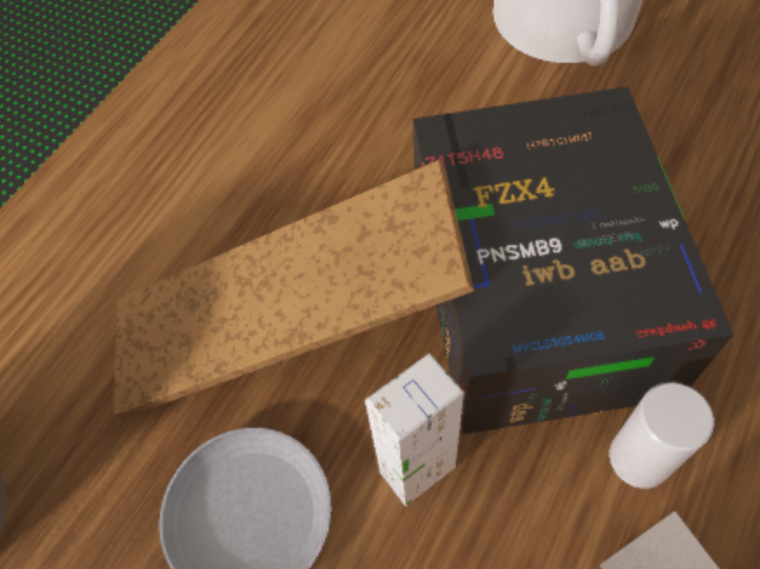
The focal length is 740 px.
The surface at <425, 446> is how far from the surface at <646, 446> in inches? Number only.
3
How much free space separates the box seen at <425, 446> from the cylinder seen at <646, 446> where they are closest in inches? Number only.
3
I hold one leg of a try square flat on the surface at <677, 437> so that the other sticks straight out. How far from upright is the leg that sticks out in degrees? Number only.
2
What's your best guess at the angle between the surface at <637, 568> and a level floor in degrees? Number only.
67
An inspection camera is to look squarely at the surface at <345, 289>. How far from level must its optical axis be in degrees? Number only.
66
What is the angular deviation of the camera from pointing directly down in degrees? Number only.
29
